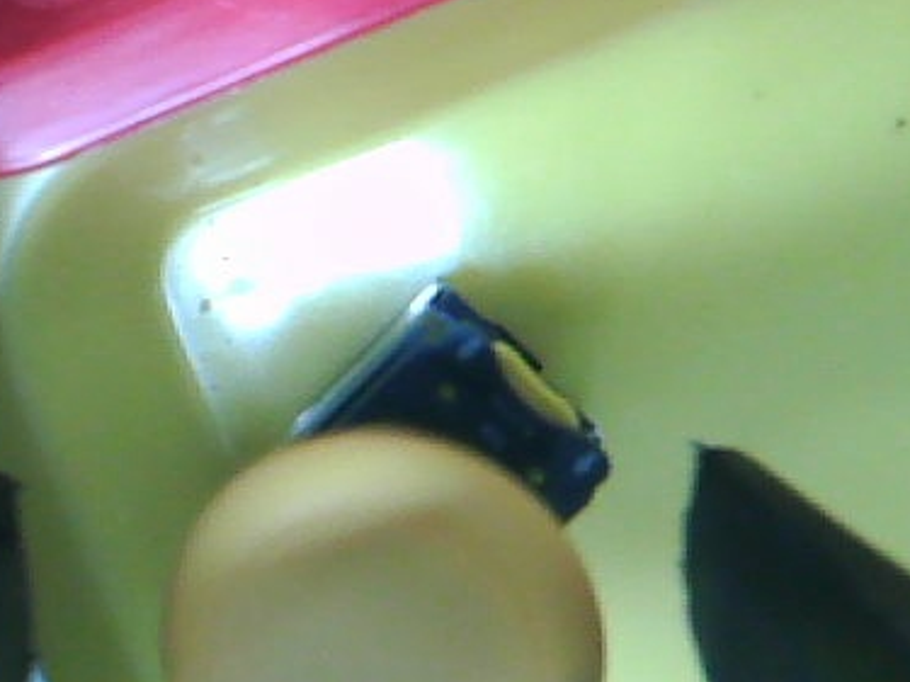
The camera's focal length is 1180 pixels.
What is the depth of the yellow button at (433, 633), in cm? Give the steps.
Actual span: about 3.7 cm
Edges: (168, 633), (603, 633)
Apparent span = 603 - 168 = 435 px
Distance from the camera = focal length * actual span / apparent span = 1180 * 3.7 / 435 = 10.0 cm
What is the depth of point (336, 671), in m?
0.102
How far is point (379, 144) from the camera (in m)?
0.173
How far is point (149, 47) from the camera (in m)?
0.146
